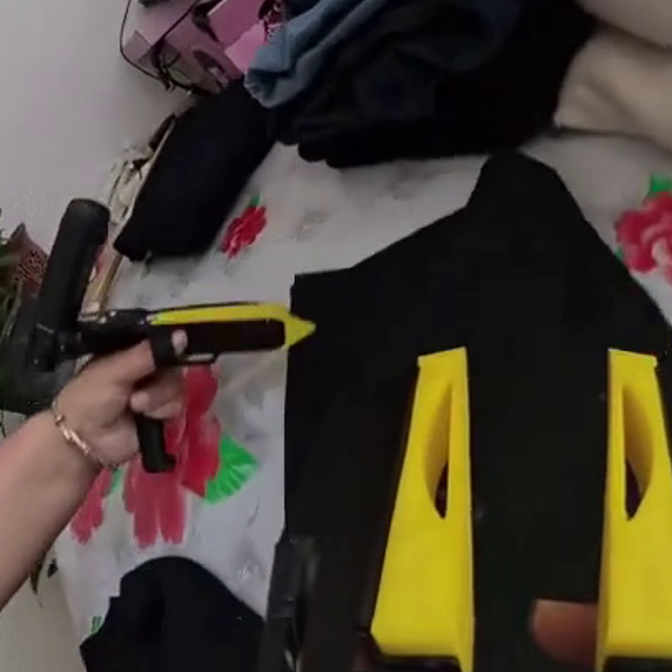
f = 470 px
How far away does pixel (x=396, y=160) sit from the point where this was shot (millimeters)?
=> 431 mm
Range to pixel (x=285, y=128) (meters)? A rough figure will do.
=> 0.43 m
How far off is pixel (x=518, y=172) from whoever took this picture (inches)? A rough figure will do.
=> 12 in
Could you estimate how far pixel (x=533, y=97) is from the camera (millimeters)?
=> 303 mm
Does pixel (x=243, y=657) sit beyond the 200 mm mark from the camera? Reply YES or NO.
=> YES
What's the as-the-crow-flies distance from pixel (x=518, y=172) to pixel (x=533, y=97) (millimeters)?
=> 60 mm
